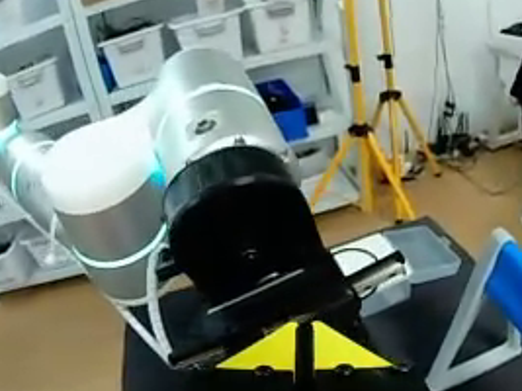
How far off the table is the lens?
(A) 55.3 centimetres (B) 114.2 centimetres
A
